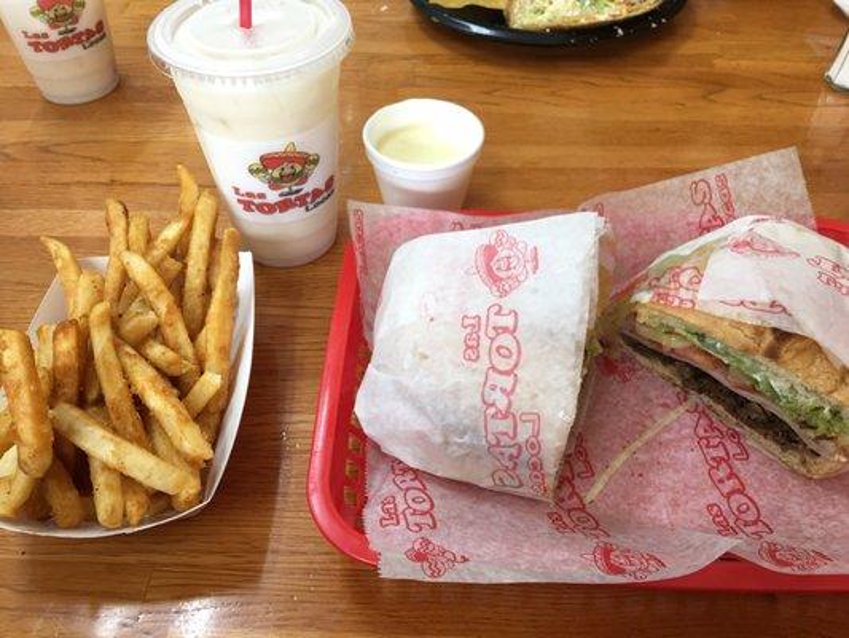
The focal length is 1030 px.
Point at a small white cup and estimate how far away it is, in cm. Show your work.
Position in the image: (424, 174)
Endpoints: (424, 208), (426, 99)
Apparent size = √((426 - 424)² + (208 - 99)²) = 109 px
Actual size ≈ 6.4 cm
Depth = focal length × actual size / apparent size = 1030 × 6.4 / 109 = 60.5 cm
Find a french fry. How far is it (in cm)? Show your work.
Position in the image: (222, 318)
Endpoints: (214, 412), (230, 228)
Apparent size = √((230 - 214)² + (412 - 228)²) = 185 px
Actual size ≈ 9.0 cm
Depth = focal length × actual size / apparent size = 1030 × 9.0 / 185 = 50.1 cm
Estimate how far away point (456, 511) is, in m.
0.50
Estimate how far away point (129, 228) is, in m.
0.54
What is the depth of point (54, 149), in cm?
71.1
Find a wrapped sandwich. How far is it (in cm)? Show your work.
Position in the image: (486, 350)
Endpoints: (435, 471), (543, 219)
Apparent size = √((543 - 435)² + (471 - 219)²) = 274 px
Actual size ≈ 13.4 cm
Depth = focal length × actual size / apparent size = 1030 × 13.4 / 274 = 50.4 cm
